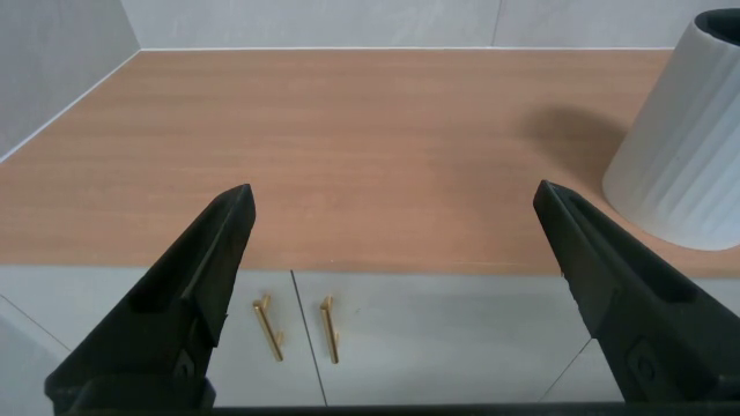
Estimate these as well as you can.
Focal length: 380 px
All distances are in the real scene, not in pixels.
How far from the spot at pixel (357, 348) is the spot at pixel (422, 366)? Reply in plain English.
Best guess: 12.8 centimetres.
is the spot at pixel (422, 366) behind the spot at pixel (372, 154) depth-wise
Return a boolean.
True
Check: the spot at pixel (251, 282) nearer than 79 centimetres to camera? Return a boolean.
True
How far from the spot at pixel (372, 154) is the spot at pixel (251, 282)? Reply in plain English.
Roughly 24.3 centimetres in a straight line.
